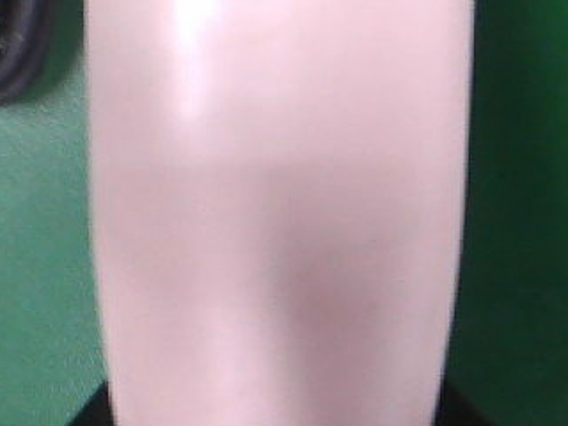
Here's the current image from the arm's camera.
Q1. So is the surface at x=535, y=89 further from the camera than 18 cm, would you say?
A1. yes

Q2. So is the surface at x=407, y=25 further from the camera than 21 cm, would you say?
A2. no

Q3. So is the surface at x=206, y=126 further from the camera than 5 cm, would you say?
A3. yes

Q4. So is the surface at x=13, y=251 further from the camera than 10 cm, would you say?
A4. yes

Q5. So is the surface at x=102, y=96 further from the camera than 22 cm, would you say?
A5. no

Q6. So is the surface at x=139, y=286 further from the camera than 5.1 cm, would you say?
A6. yes

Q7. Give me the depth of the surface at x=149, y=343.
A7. approximately 9.1 cm

